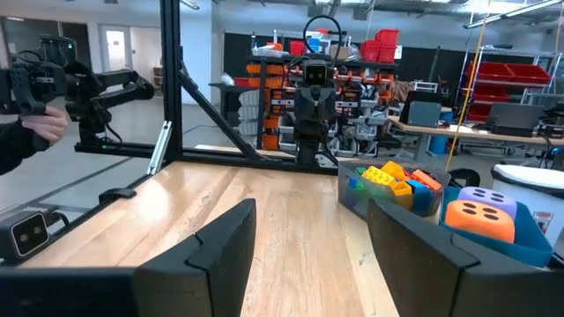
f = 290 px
how much do i slide the jaws over and up or down so they're lined up on the teal box at (530, 250) right 289 mm, down 168 mm
How much further along its pointing direction must the tool tip go to reach the level of the teal box at (530, 250)? 190 mm
